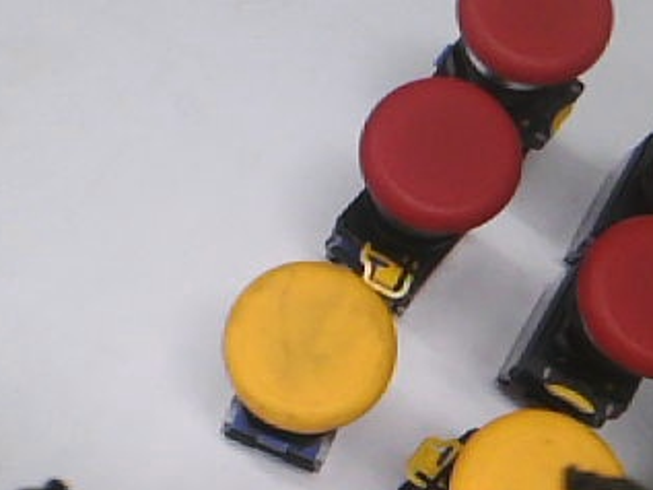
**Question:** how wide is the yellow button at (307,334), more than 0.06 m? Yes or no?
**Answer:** no

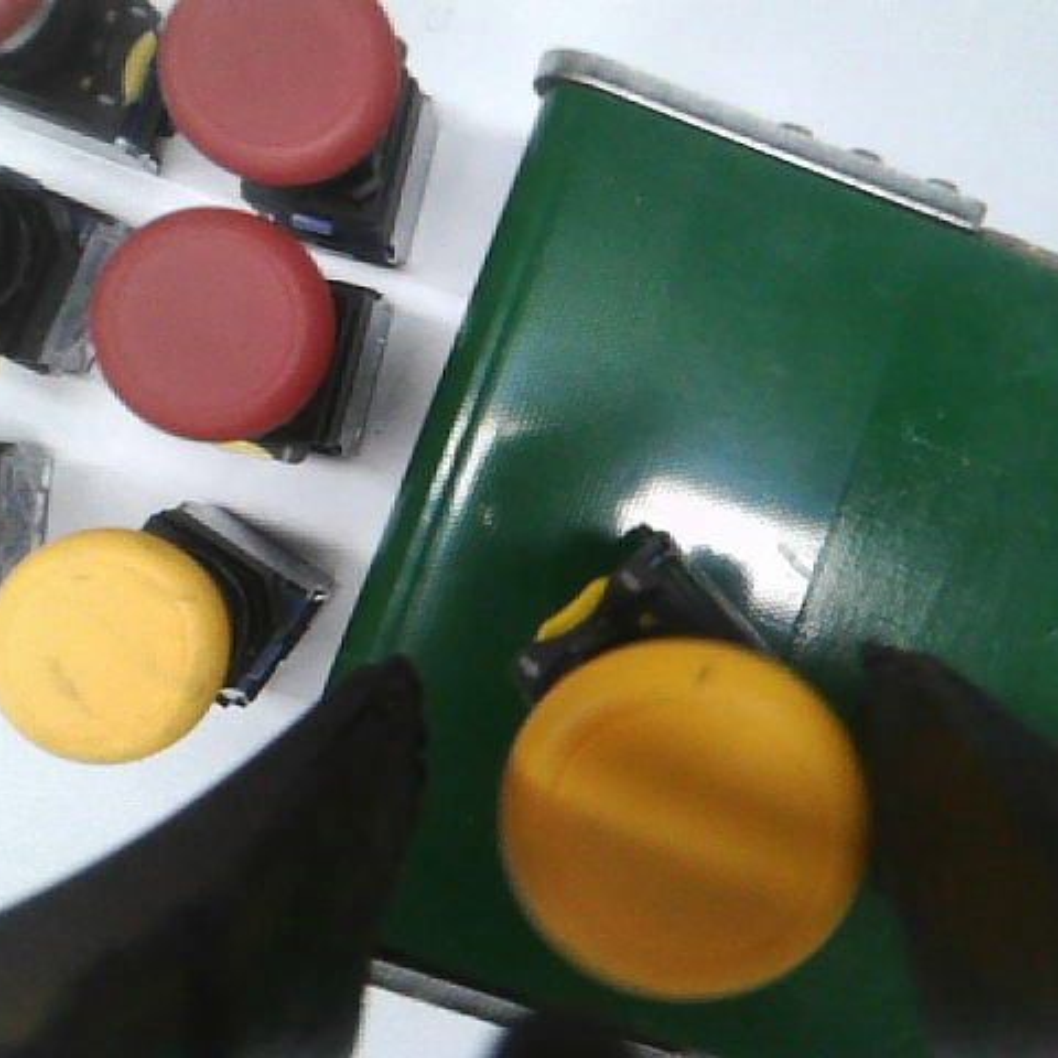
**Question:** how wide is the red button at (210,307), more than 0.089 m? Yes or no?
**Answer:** no

